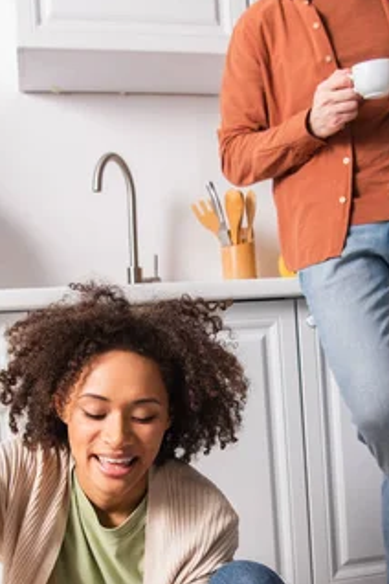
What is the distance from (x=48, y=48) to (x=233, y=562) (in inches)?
58.4

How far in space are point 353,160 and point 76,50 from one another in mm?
829

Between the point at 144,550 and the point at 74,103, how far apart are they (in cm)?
166

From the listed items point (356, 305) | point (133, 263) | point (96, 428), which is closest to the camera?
point (96, 428)

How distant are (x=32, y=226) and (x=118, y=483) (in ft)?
4.85

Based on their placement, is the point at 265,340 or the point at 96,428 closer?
the point at 96,428

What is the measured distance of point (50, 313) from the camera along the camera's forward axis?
4.07 feet

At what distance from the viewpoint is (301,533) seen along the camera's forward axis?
188 centimetres

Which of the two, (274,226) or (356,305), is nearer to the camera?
(356,305)

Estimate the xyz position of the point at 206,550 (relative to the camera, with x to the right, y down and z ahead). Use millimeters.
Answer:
(16, 345, 1067)

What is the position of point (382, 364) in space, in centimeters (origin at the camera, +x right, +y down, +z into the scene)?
(37, 14, 160)

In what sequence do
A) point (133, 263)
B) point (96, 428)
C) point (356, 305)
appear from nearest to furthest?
point (96, 428)
point (356, 305)
point (133, 263)

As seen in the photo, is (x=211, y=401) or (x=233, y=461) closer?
(x=211, y=401)

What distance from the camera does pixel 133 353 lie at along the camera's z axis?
1.11 meters

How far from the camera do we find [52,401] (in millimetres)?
1156

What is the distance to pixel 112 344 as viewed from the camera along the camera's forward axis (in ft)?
3.73

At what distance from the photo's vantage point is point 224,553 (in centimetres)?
109

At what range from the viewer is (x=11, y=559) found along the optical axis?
3.42 feet

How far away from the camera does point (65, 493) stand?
1.10 m

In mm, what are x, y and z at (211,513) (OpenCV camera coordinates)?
(24, 301, 1092)

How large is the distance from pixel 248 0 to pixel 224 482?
4.06 ft

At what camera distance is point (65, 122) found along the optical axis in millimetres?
2469

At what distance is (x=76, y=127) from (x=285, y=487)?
123cm
